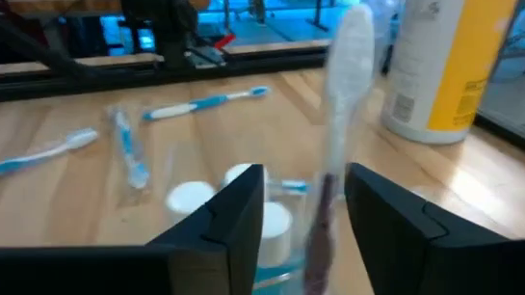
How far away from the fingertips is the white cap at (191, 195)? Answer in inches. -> 2.8 in away.
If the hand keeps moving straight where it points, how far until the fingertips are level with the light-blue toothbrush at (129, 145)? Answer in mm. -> Roughly 228 mm.
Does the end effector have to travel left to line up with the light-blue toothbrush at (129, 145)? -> yes
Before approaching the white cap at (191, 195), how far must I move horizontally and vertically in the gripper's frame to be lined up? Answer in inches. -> The in-plane displacement from the gripper axis to the white cap at (191, 195) amounts to 2.1 in to the left and 1.2 in down.
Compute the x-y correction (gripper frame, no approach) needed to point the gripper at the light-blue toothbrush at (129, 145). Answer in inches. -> Move the gripper 7.2 in to the left and 3.5 in down.
